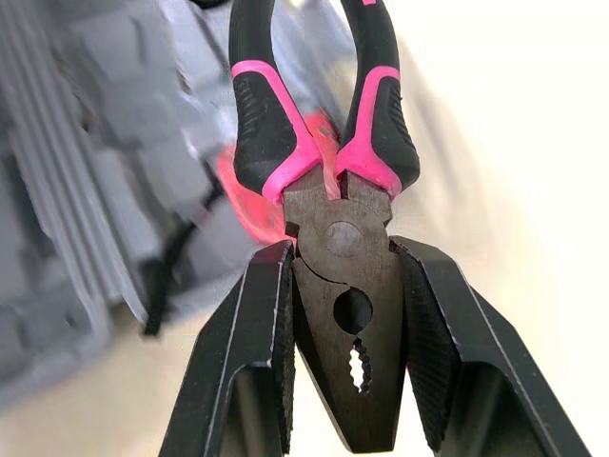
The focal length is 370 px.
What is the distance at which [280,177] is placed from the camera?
93 mm

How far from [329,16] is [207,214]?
0.419ft

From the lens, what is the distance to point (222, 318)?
6.6 centimetres

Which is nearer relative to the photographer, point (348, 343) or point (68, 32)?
point (348, 343)

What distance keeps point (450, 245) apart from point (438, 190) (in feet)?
0.099

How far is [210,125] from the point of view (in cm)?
18.7

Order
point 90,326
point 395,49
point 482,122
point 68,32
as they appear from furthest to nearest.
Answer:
1. point 482,122
2. point 68,32
3. point 90,326
4. point 395,49

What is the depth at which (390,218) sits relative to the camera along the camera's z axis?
0.094 m

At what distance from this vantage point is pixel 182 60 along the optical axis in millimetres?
192

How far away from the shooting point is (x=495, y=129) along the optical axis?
218 millimetres

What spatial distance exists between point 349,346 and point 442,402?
0.87 inches

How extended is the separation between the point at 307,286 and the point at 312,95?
0.135m

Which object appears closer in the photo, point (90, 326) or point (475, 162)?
point (90, 326)

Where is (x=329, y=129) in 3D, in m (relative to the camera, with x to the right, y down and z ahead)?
(0.012, -0.048, 0.183)

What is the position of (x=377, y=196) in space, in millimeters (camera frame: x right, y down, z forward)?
(18, -8, 96)

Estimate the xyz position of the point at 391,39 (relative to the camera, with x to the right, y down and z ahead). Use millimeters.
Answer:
(25, -55, 110)

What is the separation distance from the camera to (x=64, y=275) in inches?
6.19

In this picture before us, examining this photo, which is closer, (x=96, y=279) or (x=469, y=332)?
(x=469, y=332)

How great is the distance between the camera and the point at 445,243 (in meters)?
0.196

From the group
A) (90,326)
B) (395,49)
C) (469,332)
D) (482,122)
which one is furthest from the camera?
(482,122)

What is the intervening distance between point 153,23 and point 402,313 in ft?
0.641

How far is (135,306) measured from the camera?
153 mm

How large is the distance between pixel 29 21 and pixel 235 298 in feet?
0.639
